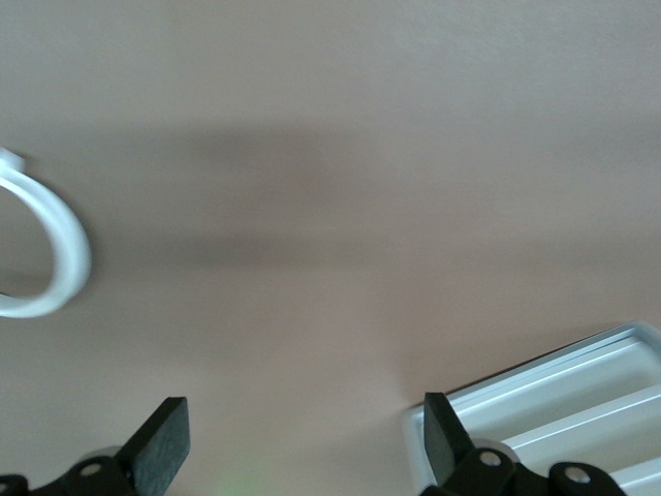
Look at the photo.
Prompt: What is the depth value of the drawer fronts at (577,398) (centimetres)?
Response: 42.2

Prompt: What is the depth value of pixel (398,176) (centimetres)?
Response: 37.4

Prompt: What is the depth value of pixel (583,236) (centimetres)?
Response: 39.6

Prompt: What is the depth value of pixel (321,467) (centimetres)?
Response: 52.2

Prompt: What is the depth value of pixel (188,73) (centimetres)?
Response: 34.1

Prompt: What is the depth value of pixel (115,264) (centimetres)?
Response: 41.2

